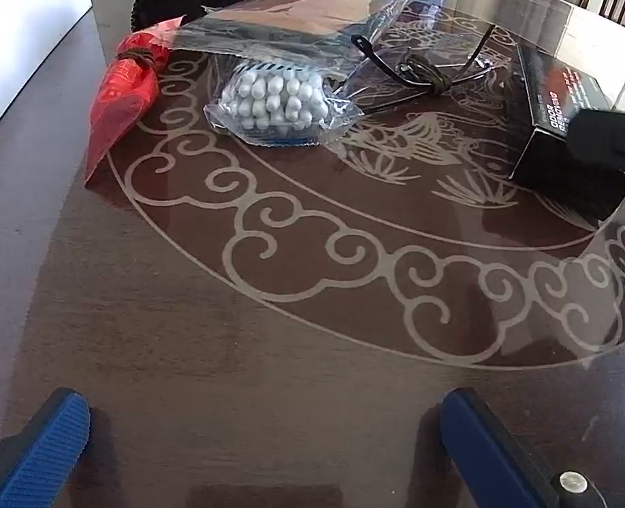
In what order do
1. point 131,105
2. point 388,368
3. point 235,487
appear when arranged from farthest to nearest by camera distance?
point 131,105 → point 388,368 → point 235,487

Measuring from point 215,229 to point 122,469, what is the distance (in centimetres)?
8.5

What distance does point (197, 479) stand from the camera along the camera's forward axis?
0.310 ft

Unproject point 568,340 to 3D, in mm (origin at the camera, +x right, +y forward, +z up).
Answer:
(94, 129, -30)

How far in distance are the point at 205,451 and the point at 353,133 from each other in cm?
14.3

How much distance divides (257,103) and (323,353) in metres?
0.10

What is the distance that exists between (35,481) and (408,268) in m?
0.13

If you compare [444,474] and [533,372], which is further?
[533,372]

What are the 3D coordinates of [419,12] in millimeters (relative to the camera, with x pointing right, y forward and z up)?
(92, 295, 196)

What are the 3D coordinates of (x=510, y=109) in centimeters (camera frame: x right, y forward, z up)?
(10.8, 19.8, 7.7)

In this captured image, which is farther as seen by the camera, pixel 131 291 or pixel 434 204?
pixel 434 204

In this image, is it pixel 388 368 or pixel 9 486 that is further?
pixel 388 368

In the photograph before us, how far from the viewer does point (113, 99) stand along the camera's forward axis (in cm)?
14.3

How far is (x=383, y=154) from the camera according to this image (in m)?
0.17

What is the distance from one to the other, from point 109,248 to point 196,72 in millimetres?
122

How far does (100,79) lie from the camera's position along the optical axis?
7.97 inches

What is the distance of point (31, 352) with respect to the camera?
10.8 centimetres

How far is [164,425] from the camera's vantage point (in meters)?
0.10

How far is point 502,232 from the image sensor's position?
0.16 meters

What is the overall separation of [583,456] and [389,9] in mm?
262

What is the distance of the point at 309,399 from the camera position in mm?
111

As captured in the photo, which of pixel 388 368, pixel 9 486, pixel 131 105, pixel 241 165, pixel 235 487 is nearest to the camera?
pixel 9 486

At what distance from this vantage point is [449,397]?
0.11 metres
